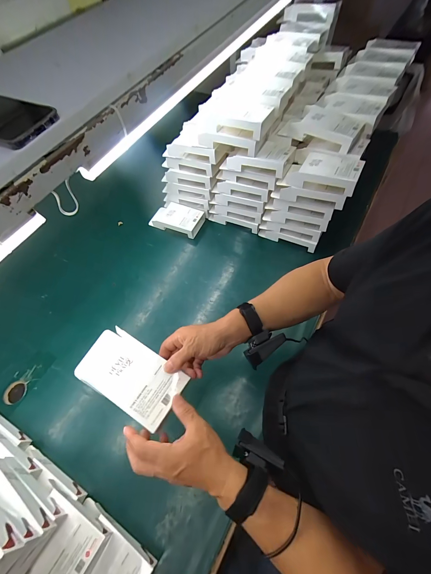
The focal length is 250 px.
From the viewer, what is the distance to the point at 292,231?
774mm

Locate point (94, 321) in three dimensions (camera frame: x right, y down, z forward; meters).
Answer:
(-0.356, 0.101, 0.734)

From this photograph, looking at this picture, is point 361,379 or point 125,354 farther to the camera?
point 125,354

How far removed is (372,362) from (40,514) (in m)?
0.569

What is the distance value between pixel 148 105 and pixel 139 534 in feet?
2.652

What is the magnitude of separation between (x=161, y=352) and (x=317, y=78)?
3.326ft

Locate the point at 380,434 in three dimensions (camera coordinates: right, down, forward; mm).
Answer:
(139, 125, 210)

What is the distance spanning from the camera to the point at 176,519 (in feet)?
1.655

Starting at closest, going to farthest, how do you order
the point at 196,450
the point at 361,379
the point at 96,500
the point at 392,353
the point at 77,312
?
the point at 392,353
the point at 361,379
the point at 196,450
the point at 96,500
the point at 77,312

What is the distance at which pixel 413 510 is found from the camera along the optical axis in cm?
17.8

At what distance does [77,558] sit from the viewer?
0.426 metres

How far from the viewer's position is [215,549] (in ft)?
1.599

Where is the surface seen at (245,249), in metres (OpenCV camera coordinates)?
(0.101, -0.124, 0.838)

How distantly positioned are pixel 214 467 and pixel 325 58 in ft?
4.008

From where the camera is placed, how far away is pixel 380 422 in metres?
0.212

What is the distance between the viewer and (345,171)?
0.607 meters

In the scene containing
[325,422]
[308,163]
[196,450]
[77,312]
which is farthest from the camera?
[77,312]

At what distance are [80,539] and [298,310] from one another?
0.557m

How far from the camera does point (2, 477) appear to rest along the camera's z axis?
0.427m

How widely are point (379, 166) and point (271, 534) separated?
132.6cm

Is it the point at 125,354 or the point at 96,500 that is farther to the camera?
the point at 96,500

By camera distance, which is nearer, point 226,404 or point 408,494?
point 408,494

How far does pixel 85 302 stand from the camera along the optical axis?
758 mm
